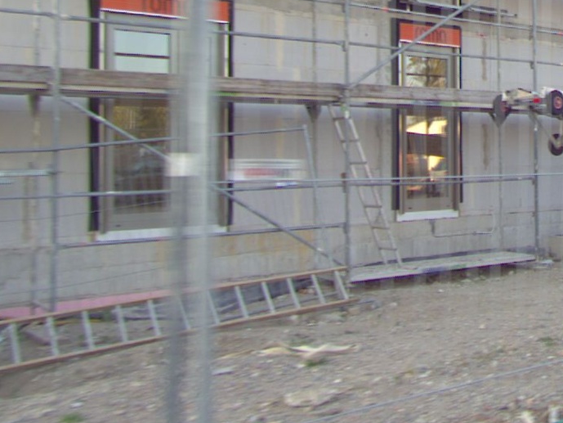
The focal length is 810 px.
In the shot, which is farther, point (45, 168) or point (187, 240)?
point (187, 240)

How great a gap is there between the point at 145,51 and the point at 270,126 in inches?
69.8

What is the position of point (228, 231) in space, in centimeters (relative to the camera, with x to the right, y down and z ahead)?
(-58, 21, 995)

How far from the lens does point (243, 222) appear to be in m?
10.1

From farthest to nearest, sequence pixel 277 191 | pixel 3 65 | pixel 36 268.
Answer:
pixel 277 191 > pixel 36 268 > pixel 3 65

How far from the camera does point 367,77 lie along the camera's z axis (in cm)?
1079

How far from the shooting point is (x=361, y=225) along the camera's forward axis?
35.5 ft

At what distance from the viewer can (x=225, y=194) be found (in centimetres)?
979

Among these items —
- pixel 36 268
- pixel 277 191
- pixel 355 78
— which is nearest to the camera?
pixel 36 268

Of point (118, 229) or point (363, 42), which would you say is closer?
point (118, 229)

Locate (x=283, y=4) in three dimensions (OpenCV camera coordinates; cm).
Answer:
(2, -247, 1015)

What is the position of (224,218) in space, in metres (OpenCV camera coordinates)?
(-0.62, 0.06, 9.87)

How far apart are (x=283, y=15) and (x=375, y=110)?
69.7 inches

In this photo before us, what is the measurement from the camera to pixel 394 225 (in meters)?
11.0

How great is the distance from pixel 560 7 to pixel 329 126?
15.7 feet

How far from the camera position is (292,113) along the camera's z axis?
33.9 ft

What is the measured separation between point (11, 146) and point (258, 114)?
3248 mm

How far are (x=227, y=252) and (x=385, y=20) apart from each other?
3651mm

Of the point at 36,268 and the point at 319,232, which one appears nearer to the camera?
the point at 36,268

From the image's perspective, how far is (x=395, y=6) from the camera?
10.9 meters

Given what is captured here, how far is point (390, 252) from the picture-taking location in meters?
10.8

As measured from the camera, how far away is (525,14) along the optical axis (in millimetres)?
12040

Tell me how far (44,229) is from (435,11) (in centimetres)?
497
